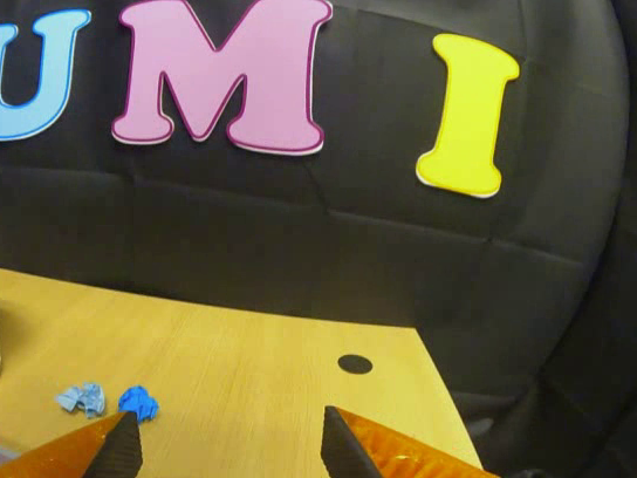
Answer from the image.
Q1. How far is the spot at <464, 336> from where the picture was taken?
A1. 64.4 centimeters

Q2. So which is further, the spot at <424, 408> or the spot at <305, 327>?
A2. the spot at <305, 327>

Q3. How far is the spot at <513, 244> from where the picture was taken?
A3. 58.8 centimeters

Q4. How far apart, point to point, are the spot at <225, 273> and the spot at <424, 408>?
A4. 39.3 centimeters

Q5. From the camera, how far is the spot at <225, 273>?
A5. 59.8 centimeters

